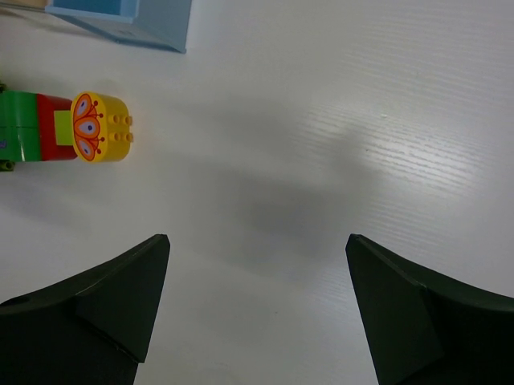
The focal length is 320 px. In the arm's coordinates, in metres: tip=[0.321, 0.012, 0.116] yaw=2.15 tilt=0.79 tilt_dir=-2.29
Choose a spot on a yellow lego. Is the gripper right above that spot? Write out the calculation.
Yellow lego: at (100, 118)
Going straight down, the gripper lands at: (297, 205)
Error right in the picture ≈ -0.169 m
Error up in the picture ≈ 0.078 m
Picture right, in the arm's axes = (cos(yaw), sin(yaw)) = (cos(2.15), sin(2.15)) = (-0.547, 0.837)
Picture up, in the arm's axes = (-sin(yaw), cos(yaw)) = (-0.837, -0.547)
Move = error right × picture right + error up × picture up = -0.169 × (-0.547, 0.837) + 0.078 × (-0.837, -0.547) = (0.027, -0.184) m
New position = tip + move = (0.321, 0.012) + (0.027, -0.184) = (0.348, -0.172) m
Length of the move = √(0.027² + (-0.184)²) = 0.186 m
Lined up (within 0.02 m)? 0.186 ≥ 0.02, so no
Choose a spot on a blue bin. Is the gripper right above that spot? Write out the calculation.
Blue bin: at (141, 23)
Going straight down, the gripper lands at: (297, 205)
Error right in the picture ≈ -0.099 m
Error up in the picture ≈ 0.135 m
Picture right, in the arm's axes = (cos(yaw), sin(yaw)) = (cos(2.15), sin(2.15)) = (-0.547, 0.837)
Picture up, in the arm's axes = (-sin(yaw), cos(yaw)) = (-0.837, -0.547)
Move = error right × picture right + error up × picture up = -0.099 × (-0.547, 0.837) + 0.135 × (-0.837, -0.547) = (-0.059, -0.157) m
New position = tip + move = (0.321, 0.012) + (-0.059, -0.157) = (0.262, -0.145) m
Length of the move = √((-0.059)² + (-0.157)²) = 0.168 m
Lined up (within 0.02 m)? 0.168 ≥ 0.02, so no
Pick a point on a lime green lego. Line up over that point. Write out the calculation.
Lime green lego: at (61, 116)
Going straight down, the gripper lands at: (297, 205)
Error right in the picture ≈ -0.212 m
Error up in the picture ≈ 0.081 m
Picture right, in the arm's axes = (cos(yaw), sin(yaw)) = (cos(2.15), sin(2.15)) = (-0.547, 0.837)
Picture up, in the arm's axes = (-sin(yaw), cos(yaw)) = (-0.837, -0.547)
Move = error right × picture right + error up × picture up = -0.212 × (-0.547, 0.837) + 0.081 × (-0.837, -0.547) = (0.048, -0.222) m
New position = tip + move = (0.321, 0.012) + (0.048, -0.222) = (0.369, -0.210) m
Length of the move = √(0.048² + (-0.222)²) = 0.227 m
Lined up before the move (within 0.02 m)? 0.227 ≥ 0.02, so no
